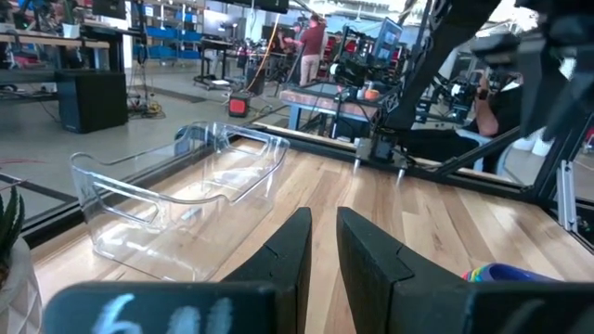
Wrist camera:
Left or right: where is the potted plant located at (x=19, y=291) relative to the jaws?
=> left
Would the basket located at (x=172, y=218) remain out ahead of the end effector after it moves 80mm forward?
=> yes
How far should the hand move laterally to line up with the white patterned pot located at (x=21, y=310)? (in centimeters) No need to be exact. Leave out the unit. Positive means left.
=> 14
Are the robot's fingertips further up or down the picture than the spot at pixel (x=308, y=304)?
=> up
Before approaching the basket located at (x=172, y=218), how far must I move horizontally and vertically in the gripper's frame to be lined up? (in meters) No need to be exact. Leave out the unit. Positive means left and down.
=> 0.13, 0.09
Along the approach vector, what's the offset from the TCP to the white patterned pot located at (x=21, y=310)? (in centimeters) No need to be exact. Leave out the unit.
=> 1
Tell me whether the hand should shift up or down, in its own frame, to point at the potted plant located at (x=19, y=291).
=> down
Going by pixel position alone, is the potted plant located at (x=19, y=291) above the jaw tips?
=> no
